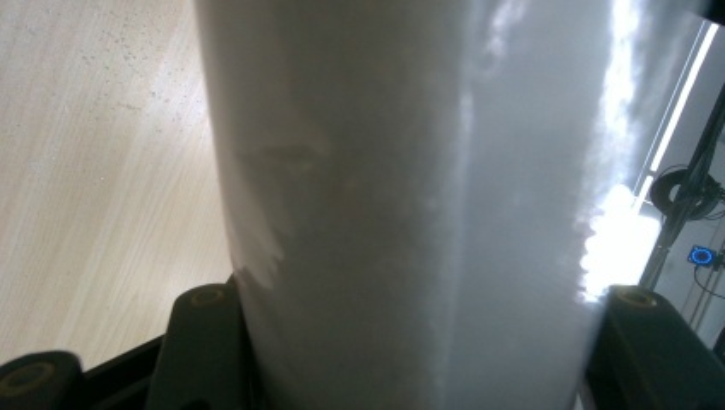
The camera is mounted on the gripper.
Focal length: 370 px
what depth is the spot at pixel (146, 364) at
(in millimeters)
71
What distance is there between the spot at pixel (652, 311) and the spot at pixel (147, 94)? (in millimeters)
245
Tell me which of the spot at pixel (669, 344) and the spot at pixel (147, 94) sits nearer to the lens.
spot at pixel (669, 344)
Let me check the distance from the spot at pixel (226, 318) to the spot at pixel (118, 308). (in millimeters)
262
